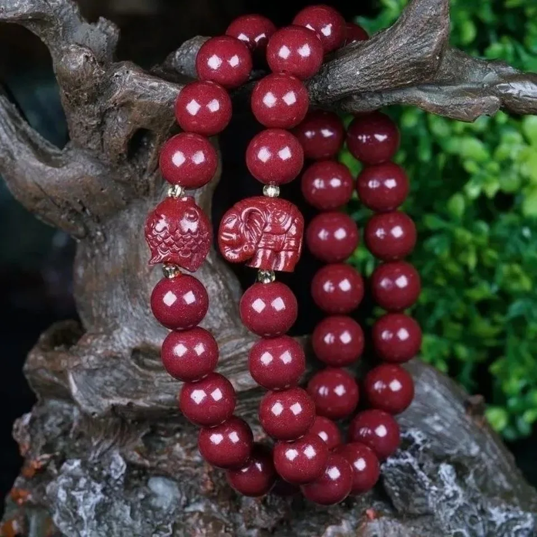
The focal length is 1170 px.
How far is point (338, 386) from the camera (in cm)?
23.1
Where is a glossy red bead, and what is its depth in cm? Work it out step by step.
Location: (188, 160)
Edges: (160, 155), (217, 165)
Apparent size = √((217 − 160)² + (165 − 155)²) = 58 px
Physical size ≈ 1.0 cm
Depth = focal length × physical size / apparent size = 1170 × 1.0 / 58 = 20.2 cm
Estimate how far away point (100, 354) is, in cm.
23.0
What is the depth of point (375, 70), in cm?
20.7
